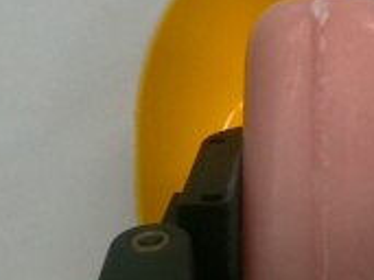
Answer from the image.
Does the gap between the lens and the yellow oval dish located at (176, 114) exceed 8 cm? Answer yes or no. yes
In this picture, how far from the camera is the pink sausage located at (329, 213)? 6.4 cm
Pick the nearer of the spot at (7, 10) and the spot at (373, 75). the spot at (373, 75)
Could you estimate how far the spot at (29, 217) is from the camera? 17.5 cm
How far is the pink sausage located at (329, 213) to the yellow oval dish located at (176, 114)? 6.9 cm
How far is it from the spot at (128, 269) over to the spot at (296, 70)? 3.7 cm
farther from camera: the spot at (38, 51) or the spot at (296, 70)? the spot at (38, 51)
